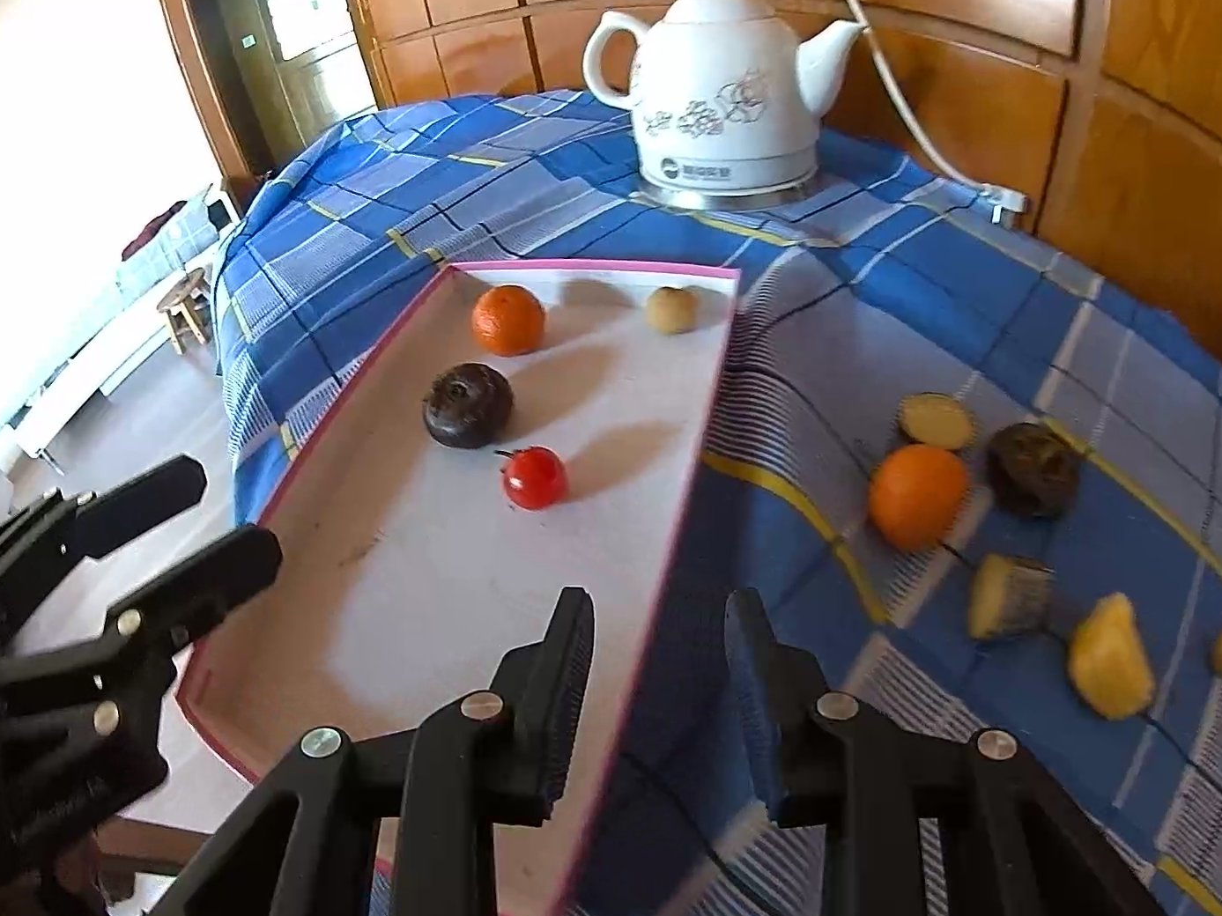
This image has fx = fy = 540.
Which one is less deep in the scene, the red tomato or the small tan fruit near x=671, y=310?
The red tomato
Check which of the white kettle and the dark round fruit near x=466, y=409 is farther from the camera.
The white kettle
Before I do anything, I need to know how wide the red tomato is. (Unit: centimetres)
2.6 centimetres
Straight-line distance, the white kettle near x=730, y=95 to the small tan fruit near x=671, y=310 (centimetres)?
18.1 centimetres
